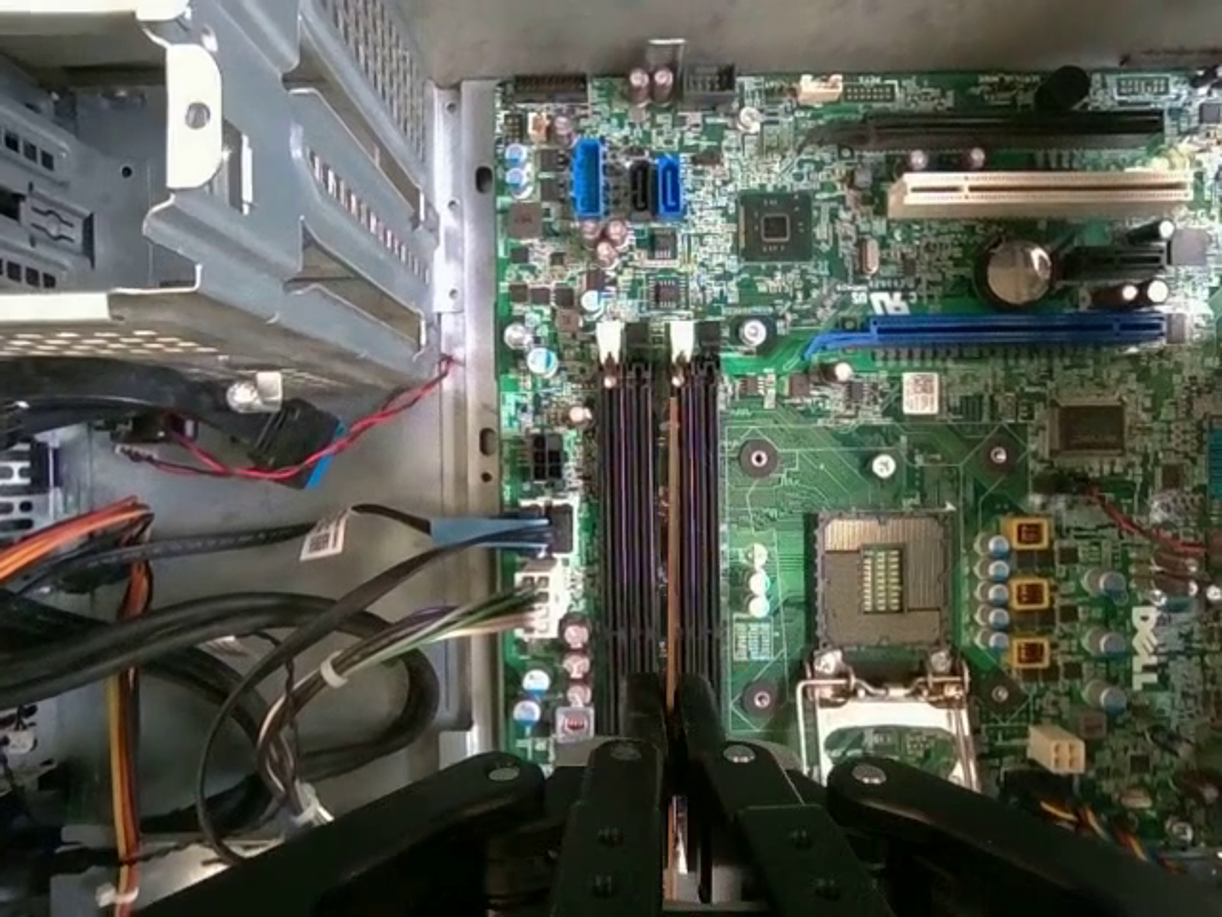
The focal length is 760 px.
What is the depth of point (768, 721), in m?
0.236
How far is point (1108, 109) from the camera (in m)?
0.233
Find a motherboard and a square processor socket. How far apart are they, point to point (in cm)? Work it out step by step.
Motherboard: at (860, 367), depth ≈ 23.5 cm
Square processor socket: at (884, 562), depth ≈ 23.5 cm
Gap in the image plane ≈ 6.1 cm
Depth gap = 23.5 − 23.5 = 0.0 cm
Distance = √(gap in the image plane² + depth gap²) = √(6.1² + 0.0²) = 6.1 cm
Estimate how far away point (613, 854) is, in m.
0.084
